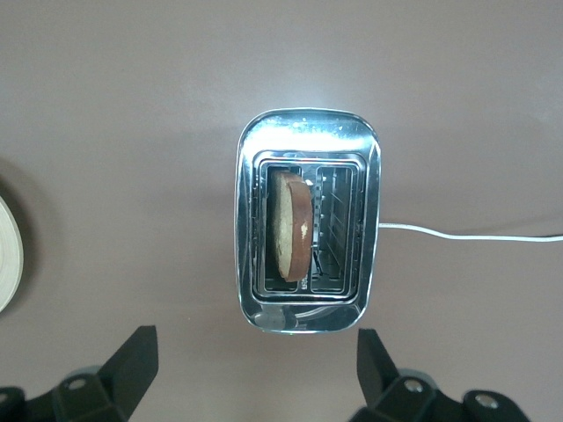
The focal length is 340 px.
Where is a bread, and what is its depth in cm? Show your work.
Position in the image: (292, 217)
Edges: (289, 173), (294, 281)
Size in the image = √((294 − 289)² + (281 − 173)²) = 108 px
Real size ≈ 10.8 cm
Depth = focal length × real size / size in the image = 340 × 10.8 / 108 = 34.0 cm
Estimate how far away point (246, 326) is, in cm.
58.1
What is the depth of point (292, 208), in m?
0.310
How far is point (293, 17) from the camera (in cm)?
48.8
